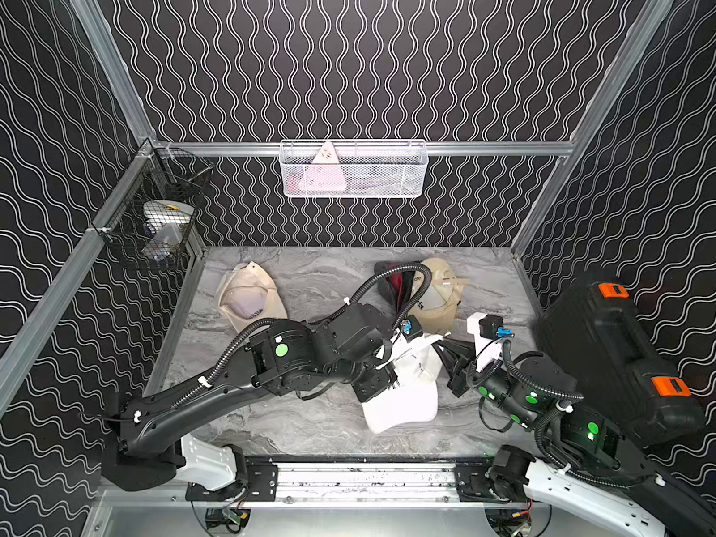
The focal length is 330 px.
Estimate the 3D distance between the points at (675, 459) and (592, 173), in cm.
69.0
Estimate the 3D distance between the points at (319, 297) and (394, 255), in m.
0.325
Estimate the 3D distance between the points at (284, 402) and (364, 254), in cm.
59.0
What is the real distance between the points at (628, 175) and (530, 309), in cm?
45.0
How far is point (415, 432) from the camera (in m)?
0.832
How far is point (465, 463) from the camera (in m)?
0.790
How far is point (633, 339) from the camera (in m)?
0.695
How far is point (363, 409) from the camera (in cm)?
70.4
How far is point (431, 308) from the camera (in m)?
1.010
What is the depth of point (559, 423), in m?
0.464
